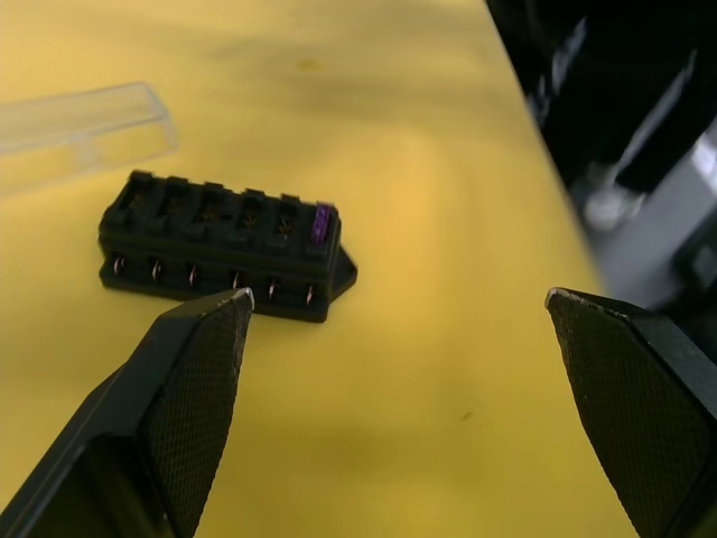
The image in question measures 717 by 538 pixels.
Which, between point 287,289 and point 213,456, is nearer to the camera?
point 213,456

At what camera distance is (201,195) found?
0.175 meters

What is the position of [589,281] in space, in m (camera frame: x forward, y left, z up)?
(0.210, -0.113, -0.008)

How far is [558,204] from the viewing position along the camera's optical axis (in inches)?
10.07

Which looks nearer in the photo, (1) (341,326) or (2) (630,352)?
(2) (630,352)

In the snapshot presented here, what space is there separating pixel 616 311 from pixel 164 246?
149 millimetres

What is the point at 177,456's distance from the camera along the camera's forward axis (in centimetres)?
6.3

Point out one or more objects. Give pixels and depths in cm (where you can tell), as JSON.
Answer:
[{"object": "clear cover", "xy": [78, 130]}, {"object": "purple fuse", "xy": [322, 221], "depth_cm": 17.0}]

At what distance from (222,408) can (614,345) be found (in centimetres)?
7.2

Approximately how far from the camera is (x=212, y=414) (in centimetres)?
7.6

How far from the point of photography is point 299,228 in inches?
6.77

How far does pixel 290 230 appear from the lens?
172 millimetres

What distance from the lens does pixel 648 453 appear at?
0.223 ft

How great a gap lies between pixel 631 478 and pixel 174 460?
0.073 metres

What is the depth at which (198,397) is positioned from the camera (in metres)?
0.070

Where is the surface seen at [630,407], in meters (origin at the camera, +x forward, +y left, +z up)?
(0.072, -0.046, -0.024)

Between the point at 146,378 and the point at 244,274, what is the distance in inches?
4.33
